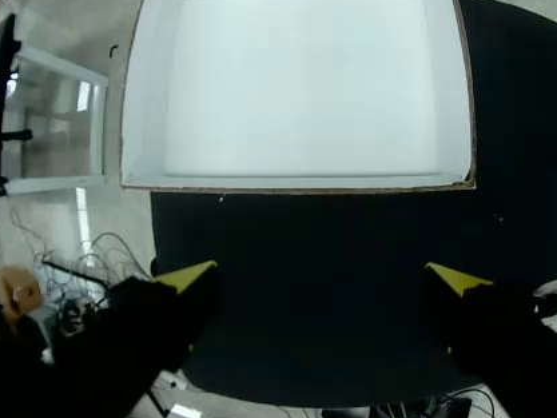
Can you tell if the point at <114, 76> is closer to the camera than the point at <406, 10>?
Answer: Nope
Can you tell if the point at <347, 402> is closer to the camera than the point at <460, 146>?
Answer: Nope
Can you tell if the point at <393, 209> is closer to the camera than the point at <170, 233>?
Answer: Yep
How far off is the point at <278, 176> from whoever took this picture (cm)?
Answer: The picture puts the point at <278, 176> at a depth of 35.6 cm.
Judging from the image, how far is the point at <460, 146> from the point at <278, 176> (cm)?
Answer: As the crow flies, the point at <460, 146> to the point at <278, 176> is 22.1 cm.
what is distance between the point at <406, 10> and the point at <170, 233>
Report lengths in cm.
Answer: From the point at <406, 10> to the point at <170, 233> it is 47.1 cm.
